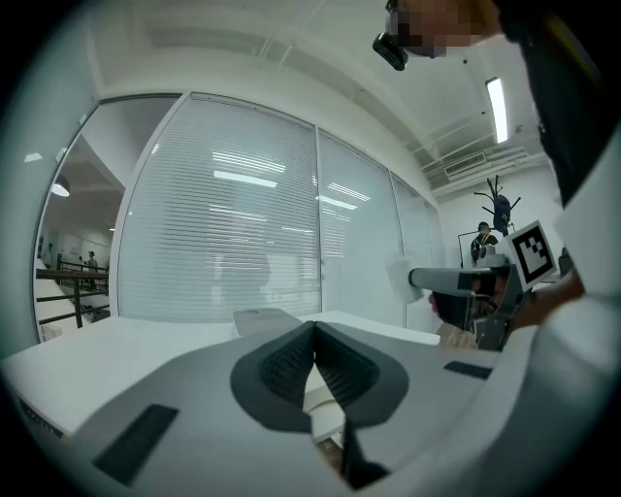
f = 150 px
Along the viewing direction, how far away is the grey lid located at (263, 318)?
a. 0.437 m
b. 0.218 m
a. 0.437 m
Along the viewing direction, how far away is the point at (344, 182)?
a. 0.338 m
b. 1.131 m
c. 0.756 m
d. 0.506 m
b. 1.131 m
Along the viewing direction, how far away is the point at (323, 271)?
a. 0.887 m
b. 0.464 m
a. 0.887 m
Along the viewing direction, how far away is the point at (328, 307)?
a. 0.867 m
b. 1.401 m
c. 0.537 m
a. 0.867 m
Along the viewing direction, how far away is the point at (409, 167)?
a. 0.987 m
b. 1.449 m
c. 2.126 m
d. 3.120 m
c. 2.126 m
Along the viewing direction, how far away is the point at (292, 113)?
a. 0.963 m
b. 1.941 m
a. 0.963 m
